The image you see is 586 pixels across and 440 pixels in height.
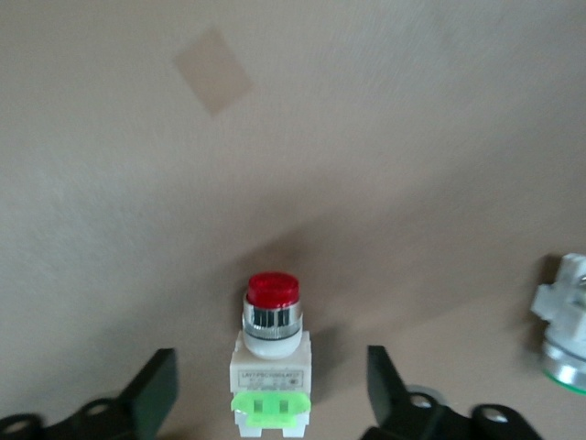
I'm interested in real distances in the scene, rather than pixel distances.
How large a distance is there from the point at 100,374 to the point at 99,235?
7.7cm

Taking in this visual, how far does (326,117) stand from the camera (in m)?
0.155

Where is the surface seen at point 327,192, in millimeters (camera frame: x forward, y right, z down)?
(163, 14, -15)

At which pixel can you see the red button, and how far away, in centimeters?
[269, 352], 15.7 centimeters

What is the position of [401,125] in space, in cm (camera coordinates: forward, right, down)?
(15.6, 4.7, -4.4)

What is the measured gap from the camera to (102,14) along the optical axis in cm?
14.4

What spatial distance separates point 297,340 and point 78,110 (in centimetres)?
14.0

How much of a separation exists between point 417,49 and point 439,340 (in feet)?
0.459

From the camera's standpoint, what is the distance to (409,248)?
17.1 cm

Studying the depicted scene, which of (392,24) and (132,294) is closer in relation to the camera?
(392,24)

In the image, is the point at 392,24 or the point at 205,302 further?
the point at 205,302

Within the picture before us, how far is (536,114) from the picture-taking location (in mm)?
156

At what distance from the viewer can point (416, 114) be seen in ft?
0.510

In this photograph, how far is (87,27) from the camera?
14.5 centimetres

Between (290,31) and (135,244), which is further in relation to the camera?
(135,244)

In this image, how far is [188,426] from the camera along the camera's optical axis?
0.639ft

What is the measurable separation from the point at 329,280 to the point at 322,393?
0.216 feet

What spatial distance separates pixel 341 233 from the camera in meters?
0.168
